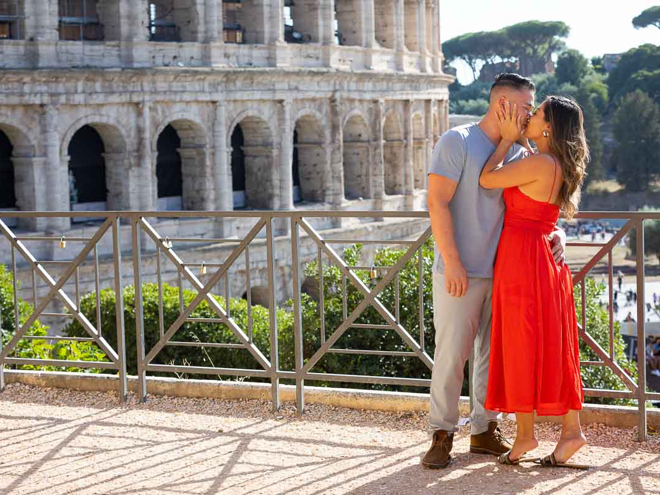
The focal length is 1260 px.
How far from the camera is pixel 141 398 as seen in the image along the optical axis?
790cm

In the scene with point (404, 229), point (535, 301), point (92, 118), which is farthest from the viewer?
point (404, 229)

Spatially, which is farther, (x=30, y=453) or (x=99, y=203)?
(x=99, y=203)

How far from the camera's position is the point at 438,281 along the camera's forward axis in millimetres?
6200

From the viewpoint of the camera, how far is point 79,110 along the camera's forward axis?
27.5 meters

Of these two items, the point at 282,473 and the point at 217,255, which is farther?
the point at 217,255

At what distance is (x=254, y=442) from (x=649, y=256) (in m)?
59.4

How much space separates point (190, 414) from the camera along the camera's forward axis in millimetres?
7564

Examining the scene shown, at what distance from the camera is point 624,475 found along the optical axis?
20.1 feet

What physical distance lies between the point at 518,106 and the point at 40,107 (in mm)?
21862

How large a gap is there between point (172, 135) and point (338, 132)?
16.1 ft

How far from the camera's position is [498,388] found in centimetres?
607

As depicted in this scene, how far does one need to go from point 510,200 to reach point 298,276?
1.86 metres

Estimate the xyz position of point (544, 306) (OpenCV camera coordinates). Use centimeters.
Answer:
(103, 28, 600)

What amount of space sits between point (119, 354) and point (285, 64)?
24.6 meters

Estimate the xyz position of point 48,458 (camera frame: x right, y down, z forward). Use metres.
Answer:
(-1.49, 1.12, 6.68)

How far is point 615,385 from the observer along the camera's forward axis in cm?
1671

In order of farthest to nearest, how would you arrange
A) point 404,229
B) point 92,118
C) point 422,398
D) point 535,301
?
point 404,229 → point 92,118 → point 422,398 → point 535,301

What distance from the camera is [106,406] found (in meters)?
7.85

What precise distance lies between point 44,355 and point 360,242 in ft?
13.8

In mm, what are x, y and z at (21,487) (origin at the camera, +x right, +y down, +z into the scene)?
(-1513, 1181, 6182)

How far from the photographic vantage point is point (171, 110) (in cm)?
2942

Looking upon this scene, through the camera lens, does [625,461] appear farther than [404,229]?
No
